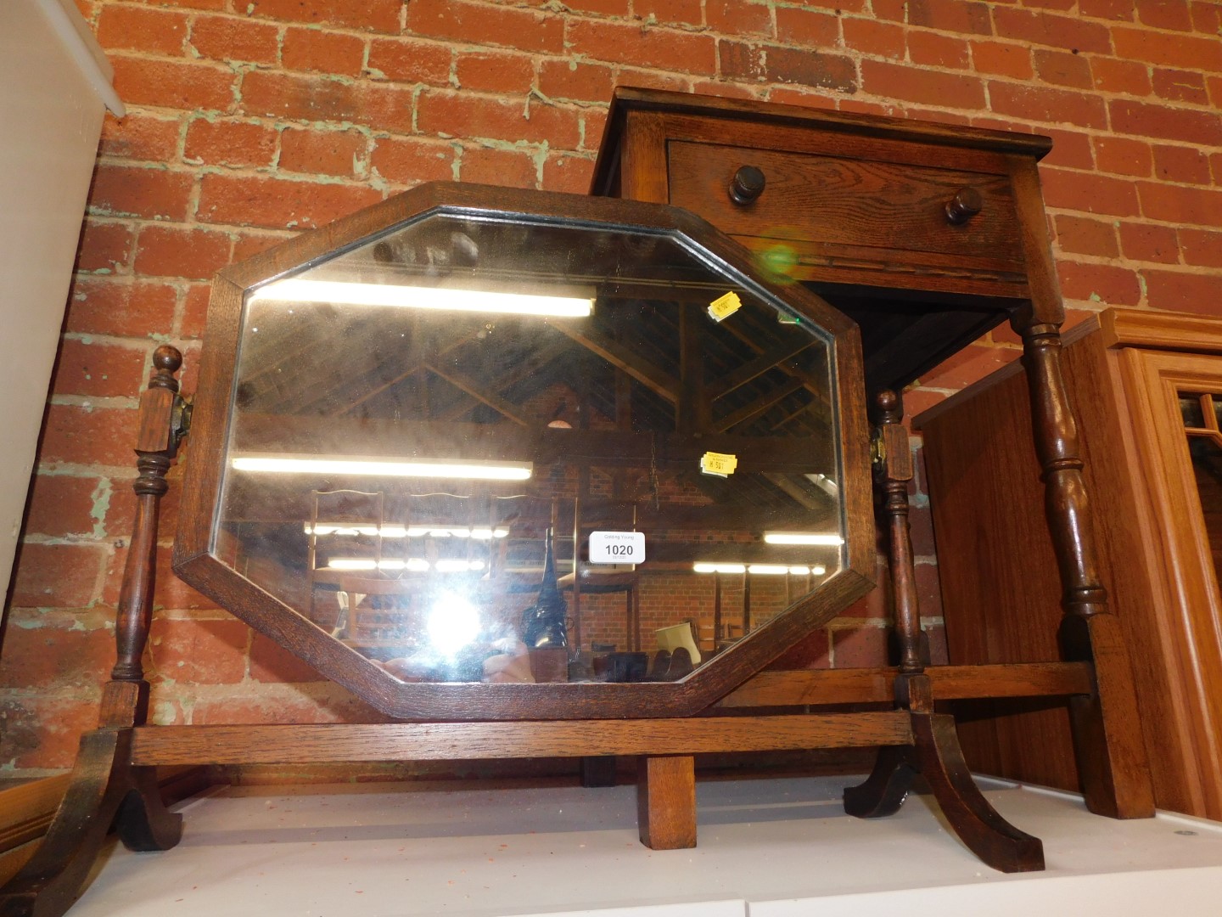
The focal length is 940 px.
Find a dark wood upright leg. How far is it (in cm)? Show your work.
Location: (1085, 597)
Endpoints: (1030, 318), (1125, 817)
Apparent size = √((1125 - 1030)² + (817 - 318)²) = 508 px
Real size ≈ 50.2 cm
Depth = focal length · real size / apparent size = 940 · 50.2 / 508 = 92.9 cm
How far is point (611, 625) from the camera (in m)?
0.806
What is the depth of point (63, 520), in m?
1.156
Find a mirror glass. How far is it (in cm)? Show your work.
Location: (529, 452)
Endpoints: (231, 433), (838, 467)
Apparent size = √((838 - 231)² + (467 - 433)²) = 608 px
Real size ≈ 55.7 cm
Depth = focal length · real size / apparent size = 940 · 55.7 / 608 = 86.1 cm
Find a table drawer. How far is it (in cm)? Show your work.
Location: (853, 211)
Endpoints: (667, 177), (1019, 241)
Apparent size = √((1019 - 667)² + (241 - 177)²) = 358 px
Real size ≈ 36.9 cm
Depth = focal length · real size / apparent size = 940 · 36.9 / 358 = 96.9 cm
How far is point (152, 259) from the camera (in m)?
1.250
